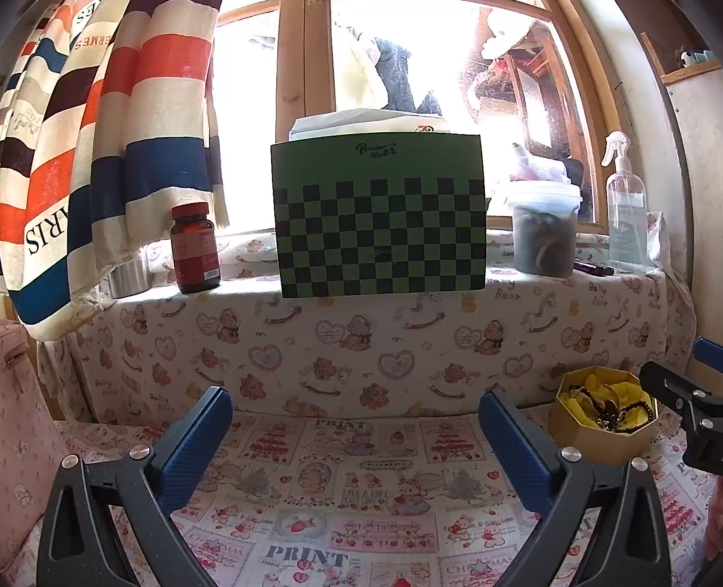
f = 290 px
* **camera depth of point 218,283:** 32 cm
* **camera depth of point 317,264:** 24 cm
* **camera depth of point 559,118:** 69 cm
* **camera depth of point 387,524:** 16 cm
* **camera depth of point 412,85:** 69 cm
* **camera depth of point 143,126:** 20 cm
